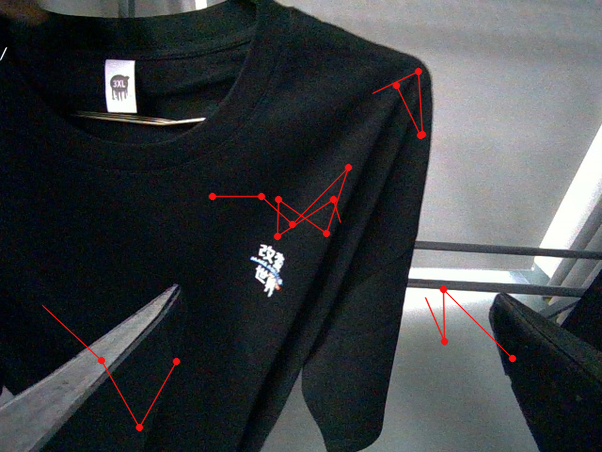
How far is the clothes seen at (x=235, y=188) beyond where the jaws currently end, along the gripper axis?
16.3 cm forward.

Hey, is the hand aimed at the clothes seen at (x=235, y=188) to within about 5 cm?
no

